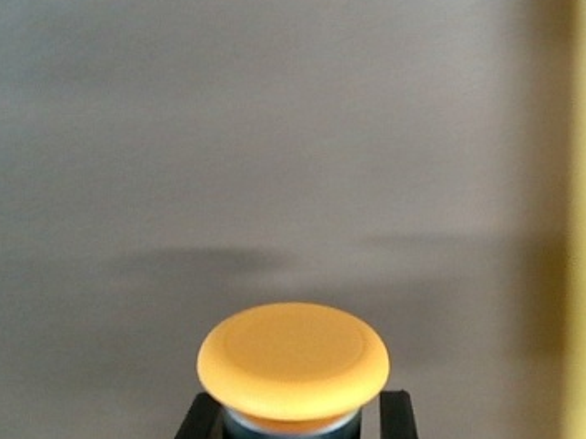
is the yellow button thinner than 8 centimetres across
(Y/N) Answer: Y
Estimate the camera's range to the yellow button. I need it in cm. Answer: The camera is 13.0 centimetres from the yellow button.
